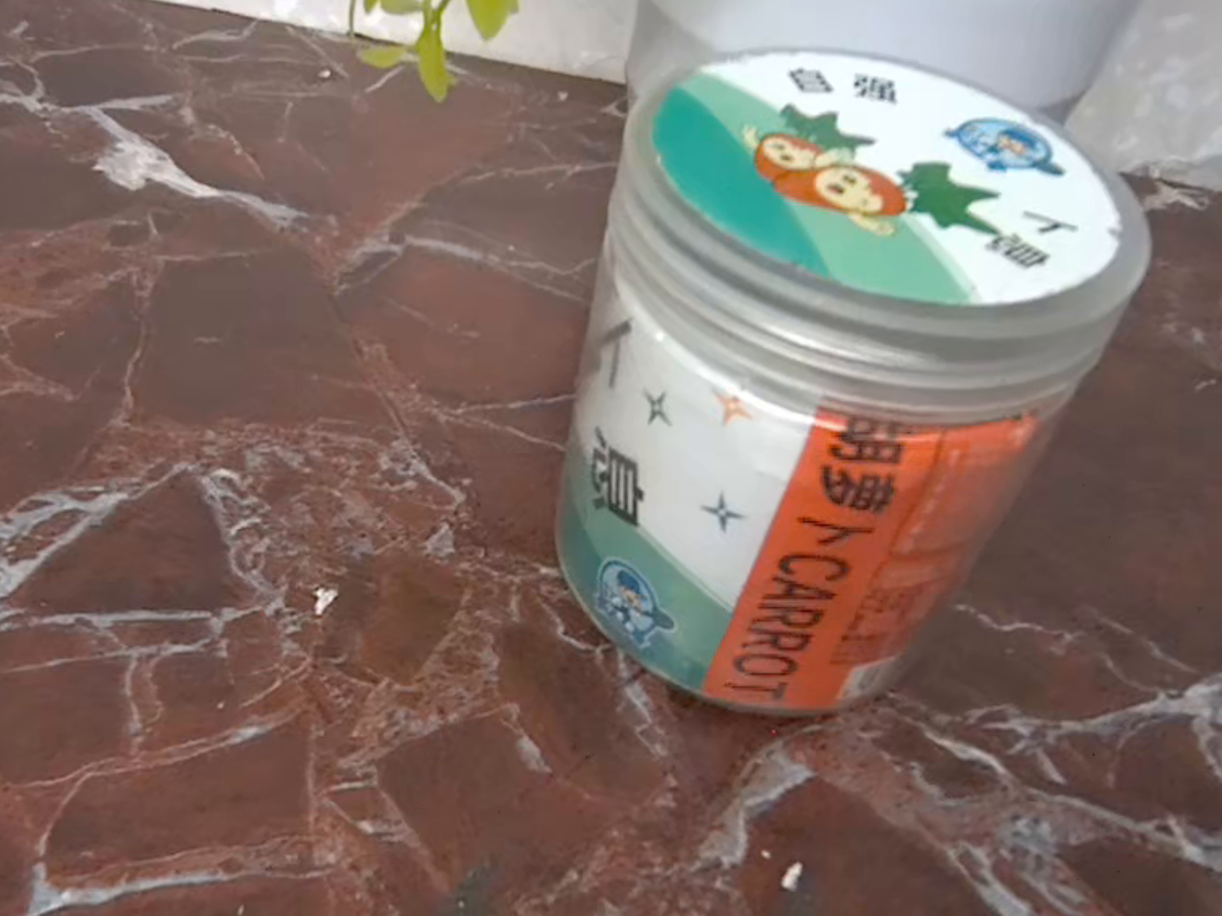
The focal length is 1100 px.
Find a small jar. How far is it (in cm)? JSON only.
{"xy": [878, 261], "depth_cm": 16.0}
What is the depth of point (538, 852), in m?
0.194
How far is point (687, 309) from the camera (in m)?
0.172
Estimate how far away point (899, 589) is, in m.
0.191
